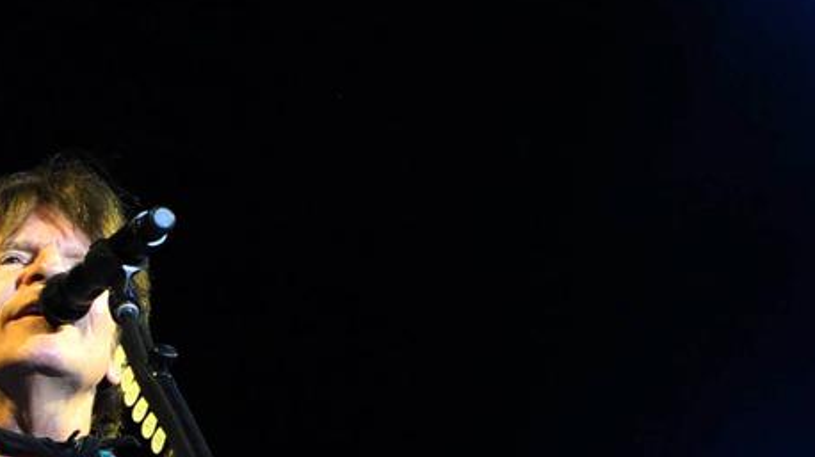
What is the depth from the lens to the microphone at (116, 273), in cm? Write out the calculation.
Edge pixels: (42, 314), (175, 214)
Real span parallel to the image plane ≈ 23.0 cm
Span in pixels = √((175 − 42)² + (314 − 214)²) = 166 px
Focal length ≈ 2050 px
Depth = focal length × real span ÷ span in pixels = 2050 × 23.0 ÷ 166 = 284.0 cm
